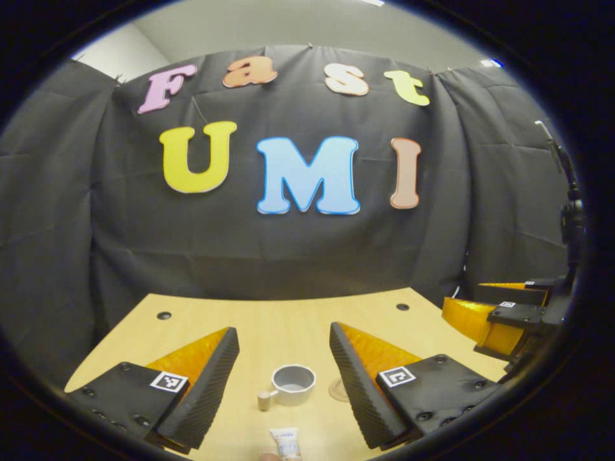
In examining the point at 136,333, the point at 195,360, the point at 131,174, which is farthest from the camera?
the point at 131,174

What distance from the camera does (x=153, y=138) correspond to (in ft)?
1.81

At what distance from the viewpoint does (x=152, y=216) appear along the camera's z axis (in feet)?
2.00

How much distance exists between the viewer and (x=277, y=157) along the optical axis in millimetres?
645

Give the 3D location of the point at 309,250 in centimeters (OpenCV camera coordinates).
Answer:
(0.7, 8.0, 73.6)

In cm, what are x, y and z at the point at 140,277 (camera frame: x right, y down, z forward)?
(-69.5, 22.7, 63.1)

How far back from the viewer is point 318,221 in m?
0.72

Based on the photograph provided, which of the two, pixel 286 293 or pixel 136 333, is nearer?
pixel 136 333

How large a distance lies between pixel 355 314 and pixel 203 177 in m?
0.77

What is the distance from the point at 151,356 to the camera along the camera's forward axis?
12.07 inches

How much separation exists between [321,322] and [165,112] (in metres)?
1.07

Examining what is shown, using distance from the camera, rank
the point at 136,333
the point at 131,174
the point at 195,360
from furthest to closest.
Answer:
the point at 131,174 > the point at 136,333 > the point at 195,360

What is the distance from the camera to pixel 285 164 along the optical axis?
654mm

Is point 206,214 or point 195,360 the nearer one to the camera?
point 195,360

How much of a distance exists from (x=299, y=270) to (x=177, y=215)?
1.671ft

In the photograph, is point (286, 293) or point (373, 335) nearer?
point (373, 335)

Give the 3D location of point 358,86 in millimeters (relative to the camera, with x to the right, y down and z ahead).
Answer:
(242, -679, 640)

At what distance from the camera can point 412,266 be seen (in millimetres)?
817

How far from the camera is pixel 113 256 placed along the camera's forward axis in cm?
58.5

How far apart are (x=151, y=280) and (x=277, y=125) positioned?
0.85 meters

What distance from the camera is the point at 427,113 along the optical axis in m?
0.68

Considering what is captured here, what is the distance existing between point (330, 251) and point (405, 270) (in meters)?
0.37

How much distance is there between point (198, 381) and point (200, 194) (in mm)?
700
